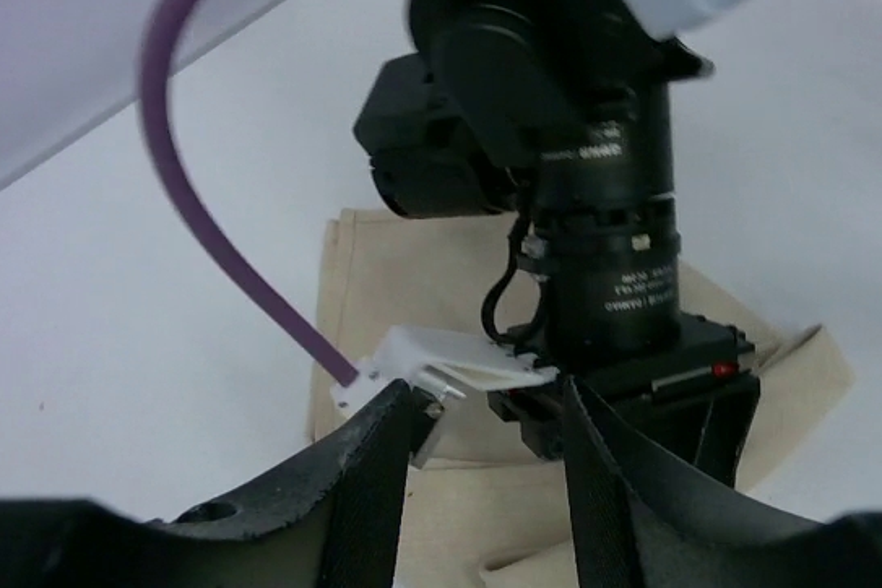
The cloth at 484,540 lies ahead of the gripper tips, along the gripper axis, by 36 mm.
